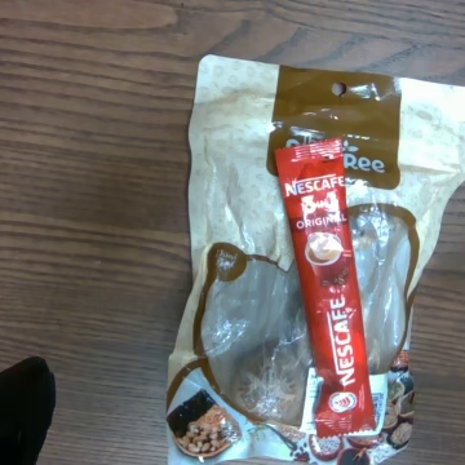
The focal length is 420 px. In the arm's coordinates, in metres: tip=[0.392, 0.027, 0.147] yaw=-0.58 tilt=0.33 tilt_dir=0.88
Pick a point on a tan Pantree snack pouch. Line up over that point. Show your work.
Tan Pantree snack pouch: pixel (270, 107)
Going straight down, the gripper lands at: (256, 264)
Error right in the image ≈ 0.006 m
Error up in the image ≈ 0.083 m
Image right, in the arm's axes = (cos(yaw), sin(yaw)) = (cos(-0.58), sin(-0.58)) = (0.836, -0.548)
Image up, in the arm's axes = (-sin(yaw), cos(yaw)) = (0.548, 0.836)
Move = error right × image right + error up × image up = 0.006 × (0.836, -0.548) + 0.083 × (0.548, 0.836) = (0.051, 0.066) m
Target = tip + move = (0.392, 0.027) + (0.051, 0.066) = (0.443, 0.093) m
Distance to move = √(0.051² + 0.066²) = 0.083 m
Already lined up (within 0.02 m)? 0.083 ≥ 0.02, so no
